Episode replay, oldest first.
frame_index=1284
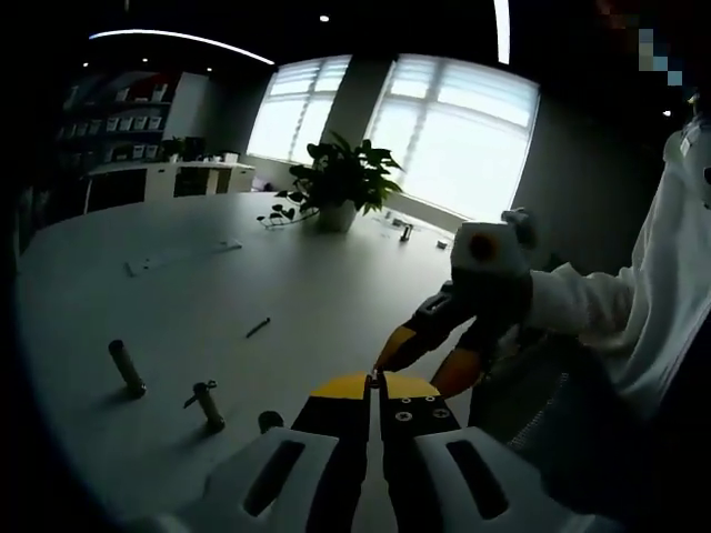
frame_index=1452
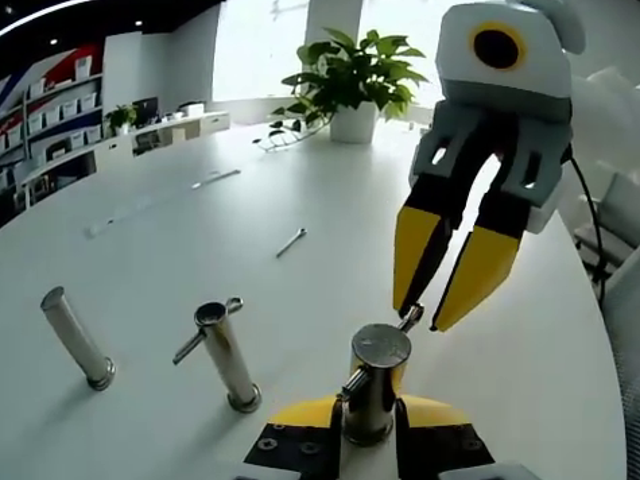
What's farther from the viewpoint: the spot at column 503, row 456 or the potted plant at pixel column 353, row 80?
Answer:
The potted plant at pixel column 353, row 80
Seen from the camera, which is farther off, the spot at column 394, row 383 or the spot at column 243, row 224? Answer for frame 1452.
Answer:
The spot at column 243, row 224
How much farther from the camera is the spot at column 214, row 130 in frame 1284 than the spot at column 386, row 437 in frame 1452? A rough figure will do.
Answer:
3.55 metres
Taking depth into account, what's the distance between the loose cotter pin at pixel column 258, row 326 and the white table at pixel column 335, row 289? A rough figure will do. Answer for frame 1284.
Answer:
0.20 metres
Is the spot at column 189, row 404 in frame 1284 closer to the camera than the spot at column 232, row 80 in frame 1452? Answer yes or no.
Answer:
Yes
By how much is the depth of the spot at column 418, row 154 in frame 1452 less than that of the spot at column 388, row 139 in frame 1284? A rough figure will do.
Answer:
2.23 metres
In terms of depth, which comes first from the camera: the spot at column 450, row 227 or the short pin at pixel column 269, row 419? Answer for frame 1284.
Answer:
The short pin at pixel column 269, row 419
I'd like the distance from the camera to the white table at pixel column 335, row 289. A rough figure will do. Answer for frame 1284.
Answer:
0.48 metres
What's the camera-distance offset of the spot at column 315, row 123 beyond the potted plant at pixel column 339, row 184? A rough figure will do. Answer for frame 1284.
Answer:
2.03 metres
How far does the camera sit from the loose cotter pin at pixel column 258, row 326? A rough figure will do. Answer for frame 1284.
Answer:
0.30 metres
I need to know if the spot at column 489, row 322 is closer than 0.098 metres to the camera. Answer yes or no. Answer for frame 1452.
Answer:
No
